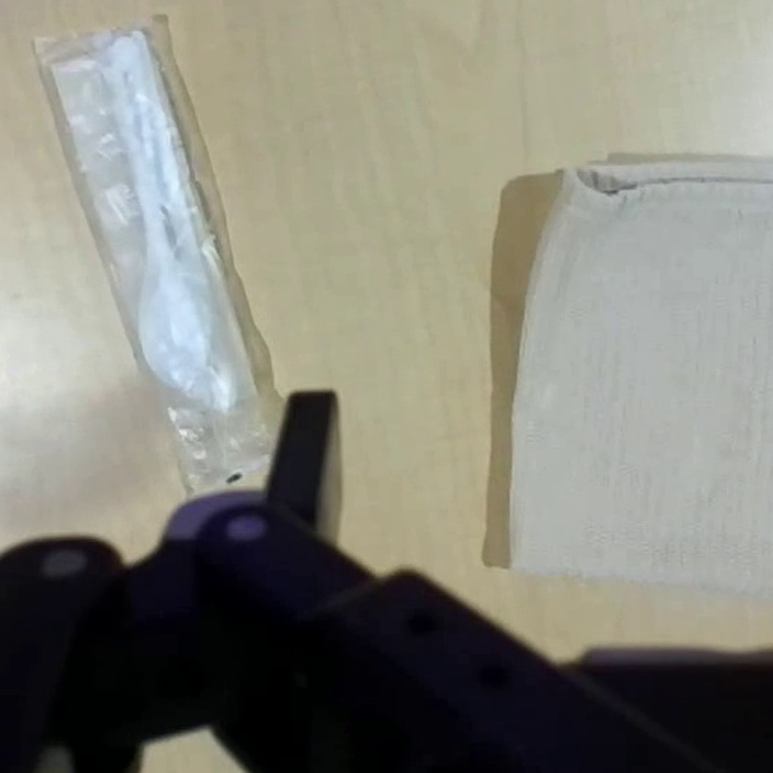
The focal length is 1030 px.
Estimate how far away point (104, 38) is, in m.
0.440
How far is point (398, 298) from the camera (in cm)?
45.8
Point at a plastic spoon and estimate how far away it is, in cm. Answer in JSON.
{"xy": [175, 303], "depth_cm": 44.1}
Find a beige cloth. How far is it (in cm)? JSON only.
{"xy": [759, 385], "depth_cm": 44.8}
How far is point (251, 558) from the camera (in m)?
0.110
